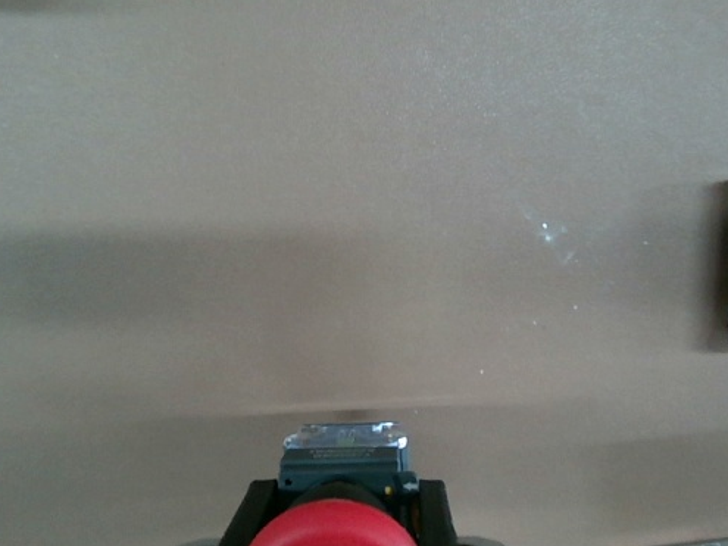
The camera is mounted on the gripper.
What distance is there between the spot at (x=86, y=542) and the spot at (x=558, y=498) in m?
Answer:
~0.177 m
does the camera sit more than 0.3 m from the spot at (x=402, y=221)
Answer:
no
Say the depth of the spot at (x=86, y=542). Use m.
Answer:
~0.207 m
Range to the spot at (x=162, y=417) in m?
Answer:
~0.200 m
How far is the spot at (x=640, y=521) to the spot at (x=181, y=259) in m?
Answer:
~0.201 m
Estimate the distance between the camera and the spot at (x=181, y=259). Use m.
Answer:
~0.192 m
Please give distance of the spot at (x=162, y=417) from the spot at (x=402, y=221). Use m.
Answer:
~0.108 m
